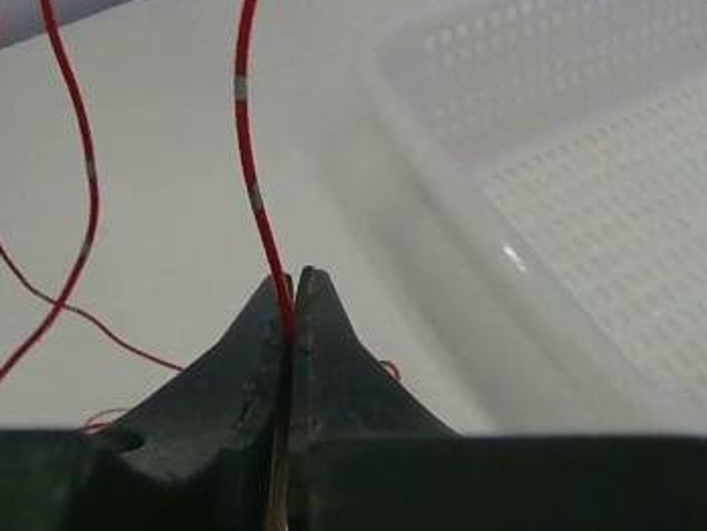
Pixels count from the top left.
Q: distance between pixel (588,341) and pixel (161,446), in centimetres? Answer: About 23.5 cm
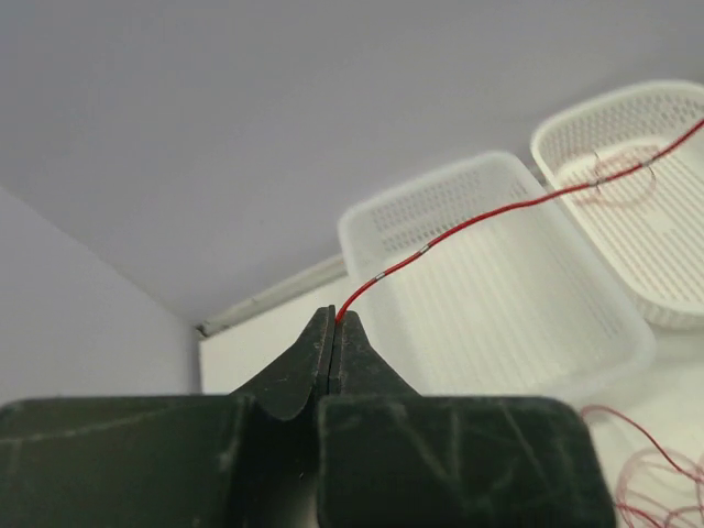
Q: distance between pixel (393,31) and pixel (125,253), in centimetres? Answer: About 45.1 cm
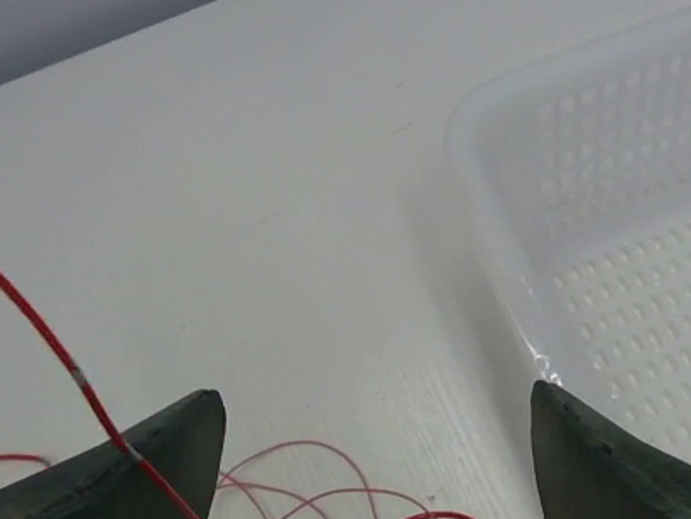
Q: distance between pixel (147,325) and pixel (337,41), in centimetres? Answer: About 23.2 cm
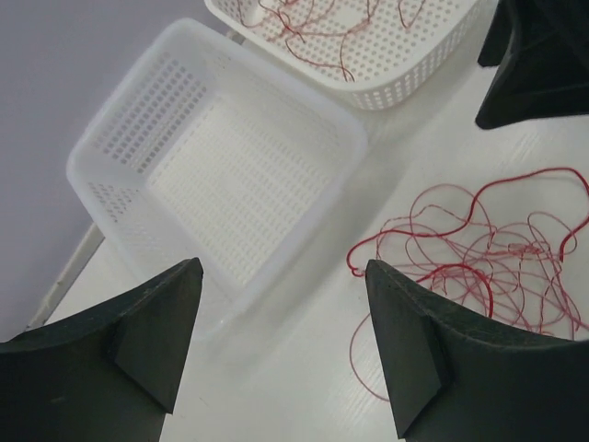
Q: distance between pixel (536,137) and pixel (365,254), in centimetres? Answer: About 20.6 cm
